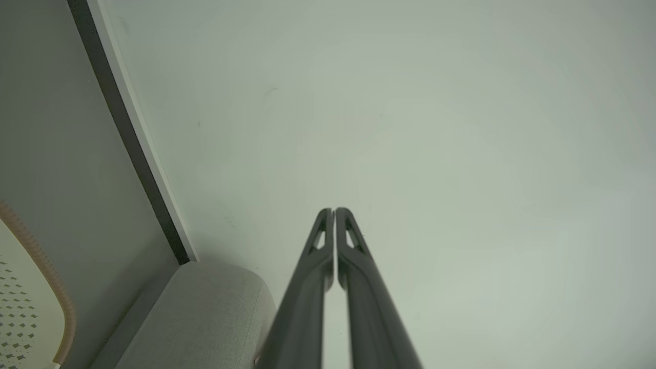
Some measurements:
Operator: Pick the farther one: the point at (544, 305) or the point at (431, 224).
Robot: the point at (544, 305)
Operator: How much farther than the point at (181, 37) is the point at (380, 170) from the camera in mm?
Robot: 150 mm
Operator: In three-dimensional space, how far apart are the point at (431, 224) and the point at (544, 305) in mm?
Robot: 656 mm
Operator: How far is the point at (250, 291) from where the picture was taken in mm?
Robot: 644 mm
Operator: distance from camera to the point at (218, 120) in mm?
Robot: 563 mm
Operator: What is the depth value of the point at (143, 42) in mm?
Robot: 480 mm
Operator: If you stretched a string from the point at (380, 170) straight to the point at (143, 42), how long would it be in mm?
Robot: 576 mm
